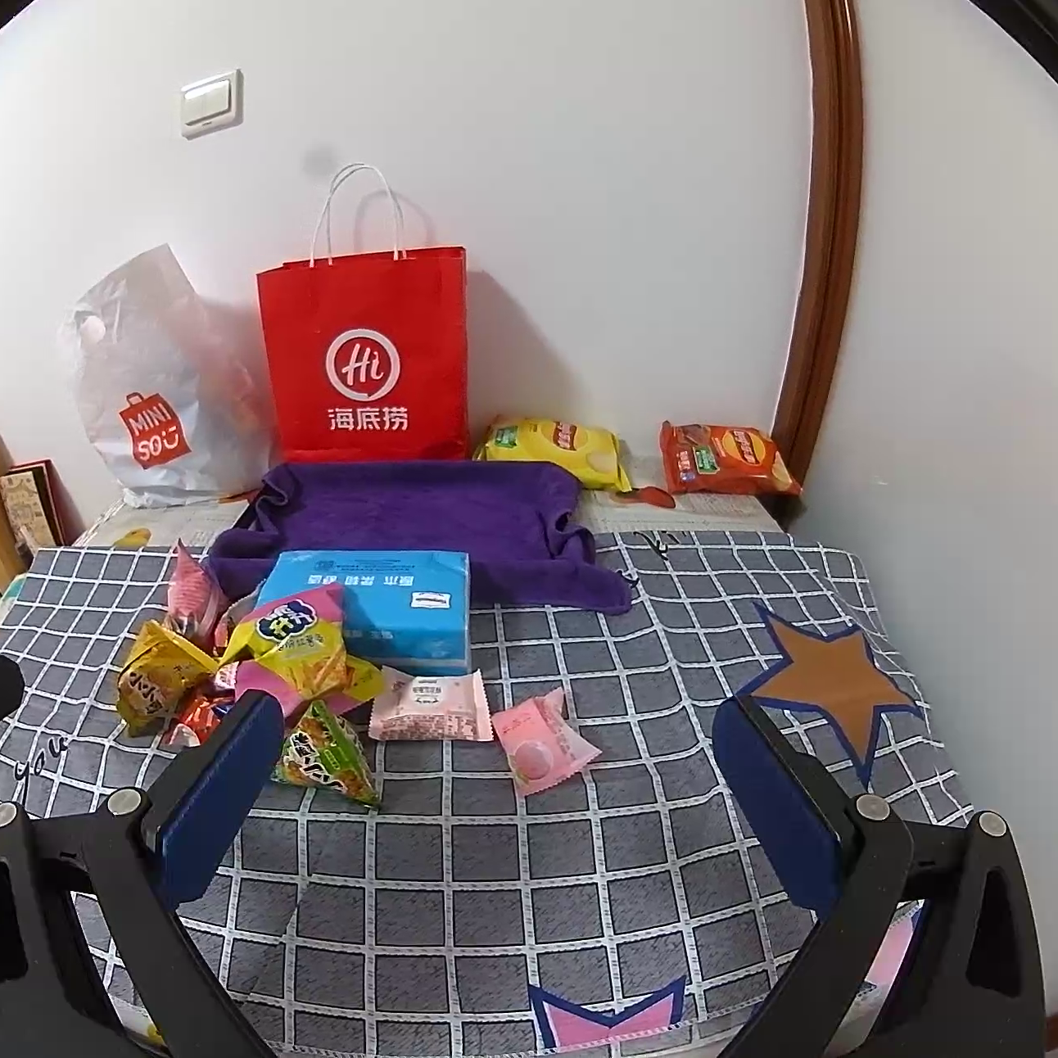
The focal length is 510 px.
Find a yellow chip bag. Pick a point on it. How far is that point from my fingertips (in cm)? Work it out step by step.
Where the fingertips would meet: pixel (504, 690), depth ~ 12.9 cm
Yellow chip bag: pixel (555, 449), depth ~ 59.8 cm
Forward = object depth - fingertip depth = 59.8 - 12.9 = 46.9 cm
Right of the fingertips ~ 6.6 cm
Down from the fingertips ~ -16.0 cm
Straight-line distance = sqrt(forward**2 + right**2 + down**2) = sqrt(46.9**2 + 6.6**2 + (-16.0)**2) = 50.0 cm
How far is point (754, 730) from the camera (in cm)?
8.6
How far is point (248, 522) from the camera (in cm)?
47.5
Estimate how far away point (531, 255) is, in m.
0.535
